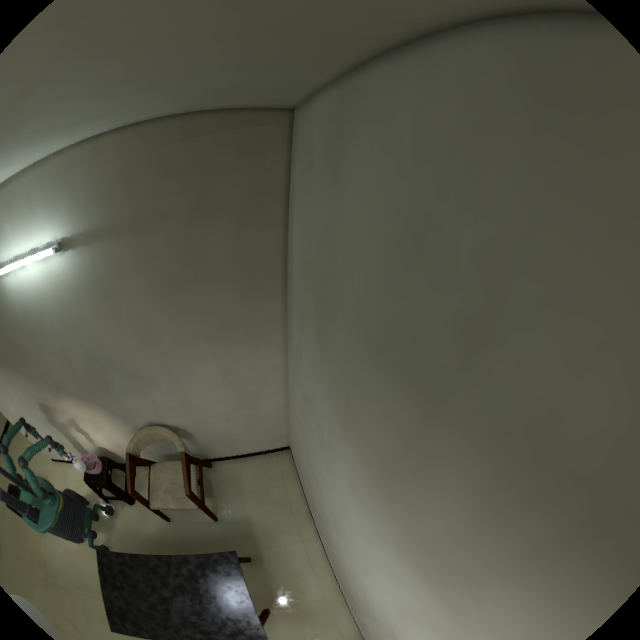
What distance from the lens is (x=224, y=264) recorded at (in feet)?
3.56

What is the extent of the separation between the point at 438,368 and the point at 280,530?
91.25 inches

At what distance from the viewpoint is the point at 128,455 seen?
51.55 inches

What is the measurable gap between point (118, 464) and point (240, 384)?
1.73m

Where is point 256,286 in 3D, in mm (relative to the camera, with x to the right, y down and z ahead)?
(-315, -166, 1210)

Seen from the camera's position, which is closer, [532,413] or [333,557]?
[532,413]

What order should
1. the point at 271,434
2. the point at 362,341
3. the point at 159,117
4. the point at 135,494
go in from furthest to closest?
the point at 271,434 > the point at 135,494 > the point at 159,117 > the point at 362,341

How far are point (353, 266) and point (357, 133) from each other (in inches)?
11.29

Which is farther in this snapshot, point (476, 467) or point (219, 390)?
point (219, 390)

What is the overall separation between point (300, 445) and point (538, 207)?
184.4cm

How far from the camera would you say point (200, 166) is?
2.606 feet

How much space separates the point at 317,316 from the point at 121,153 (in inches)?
41.25

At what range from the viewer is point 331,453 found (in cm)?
88.9

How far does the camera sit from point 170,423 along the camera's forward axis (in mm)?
1612

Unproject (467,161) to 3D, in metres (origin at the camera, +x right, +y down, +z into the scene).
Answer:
(0.163, -0.175, 0.205)

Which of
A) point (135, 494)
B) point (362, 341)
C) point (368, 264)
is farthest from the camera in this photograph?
point (135, 494)

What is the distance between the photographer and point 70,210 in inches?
24.97

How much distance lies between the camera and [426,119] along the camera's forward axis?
9.29 inches

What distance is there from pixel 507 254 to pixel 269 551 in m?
2.52

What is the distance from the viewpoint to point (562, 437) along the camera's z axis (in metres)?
0.13

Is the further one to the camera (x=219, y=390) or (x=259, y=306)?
(x=219, y=390)

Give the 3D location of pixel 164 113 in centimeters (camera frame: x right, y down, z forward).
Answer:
(-57.5, -76.3, 57.2)

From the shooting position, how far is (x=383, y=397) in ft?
1.54
